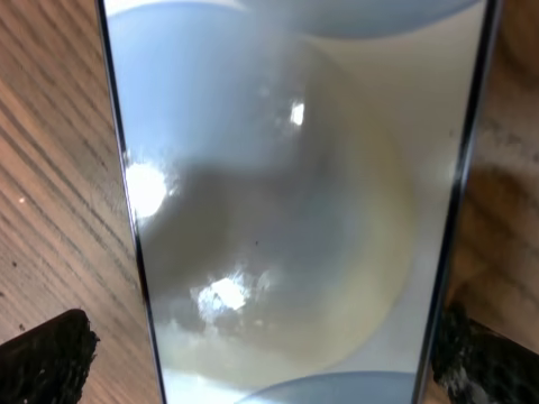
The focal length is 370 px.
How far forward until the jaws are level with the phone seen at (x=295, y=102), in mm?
7 mm
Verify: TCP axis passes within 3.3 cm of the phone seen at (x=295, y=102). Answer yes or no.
no
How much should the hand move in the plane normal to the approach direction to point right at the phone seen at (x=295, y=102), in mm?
right: 6 mm, up: 57 mm
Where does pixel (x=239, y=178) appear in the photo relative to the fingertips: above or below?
above
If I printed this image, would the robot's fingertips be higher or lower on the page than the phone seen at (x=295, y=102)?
lower
